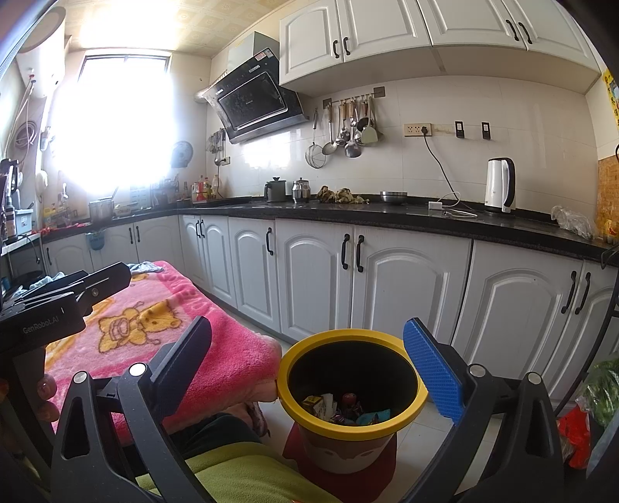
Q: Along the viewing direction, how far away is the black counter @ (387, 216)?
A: 2.3ft
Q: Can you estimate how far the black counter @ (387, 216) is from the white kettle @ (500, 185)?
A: 1.8ft
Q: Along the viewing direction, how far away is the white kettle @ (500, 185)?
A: 2.3ft
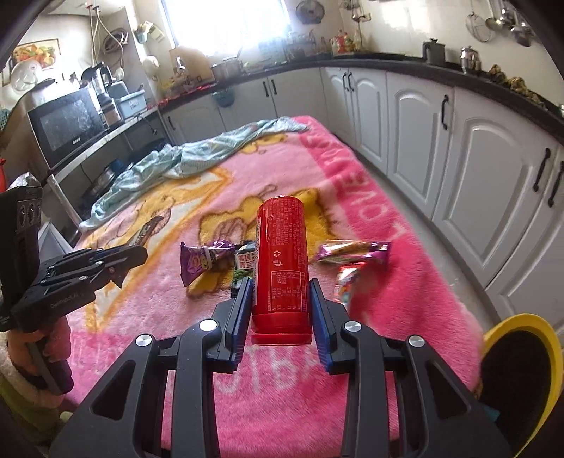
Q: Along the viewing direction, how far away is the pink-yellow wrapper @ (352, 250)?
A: 0.7ft
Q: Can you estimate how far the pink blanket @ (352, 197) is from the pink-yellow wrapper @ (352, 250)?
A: 0.4ft
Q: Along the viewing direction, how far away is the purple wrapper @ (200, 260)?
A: 0.8ft
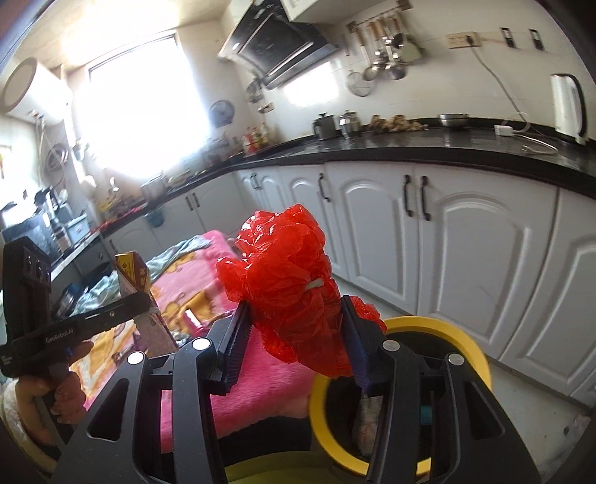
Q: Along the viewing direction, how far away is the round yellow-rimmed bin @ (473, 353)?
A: 0.8ft
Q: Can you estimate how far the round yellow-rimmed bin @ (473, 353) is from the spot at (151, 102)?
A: 9.4ft
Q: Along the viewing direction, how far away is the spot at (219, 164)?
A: 7.0ft
